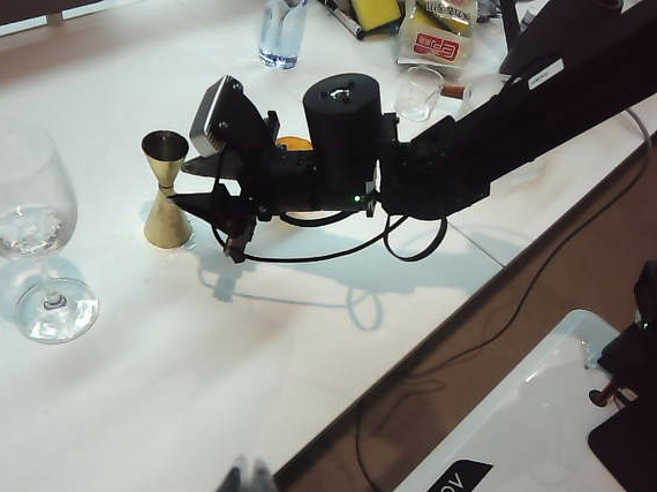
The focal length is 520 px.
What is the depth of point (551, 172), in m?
0.78
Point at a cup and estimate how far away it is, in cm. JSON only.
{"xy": [420, 89], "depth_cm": 83.6}
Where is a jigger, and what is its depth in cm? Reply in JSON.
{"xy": [164, 146], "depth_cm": 50.2}
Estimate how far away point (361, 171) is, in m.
0.44
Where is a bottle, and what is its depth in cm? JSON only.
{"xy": [284, 17], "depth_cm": 75.2}
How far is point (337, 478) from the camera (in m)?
1.18
